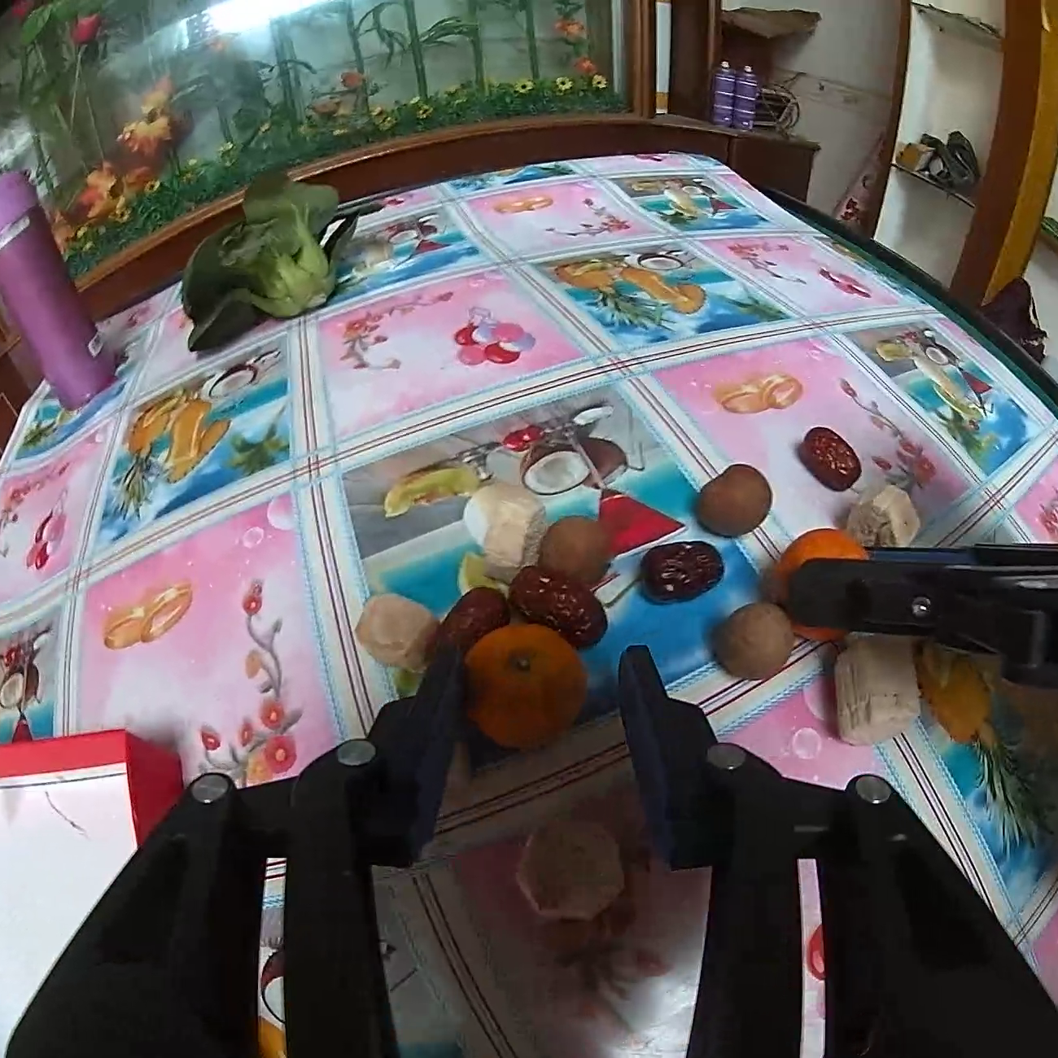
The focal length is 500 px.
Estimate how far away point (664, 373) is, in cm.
22.0
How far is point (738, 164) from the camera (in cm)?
102.7
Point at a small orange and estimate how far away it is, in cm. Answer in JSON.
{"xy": [524, 684], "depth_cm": 11.6}
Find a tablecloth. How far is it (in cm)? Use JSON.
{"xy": [221, 587], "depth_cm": 16.1}
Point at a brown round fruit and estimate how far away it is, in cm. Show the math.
Position in the image: (575, 550)
Edges: (545, 535), (611, 561)
Apparent span = sqrt((611 - 545)^2 + (561 - 535)^2) = 71 px
Real span ≈ 2.1 cm
Depth = focal length * real span / apparent span = 500 * 2.1 / 71 = 14.8 cm
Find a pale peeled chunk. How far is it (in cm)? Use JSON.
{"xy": [506, 522], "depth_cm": 14.7}
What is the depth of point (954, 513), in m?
0.17
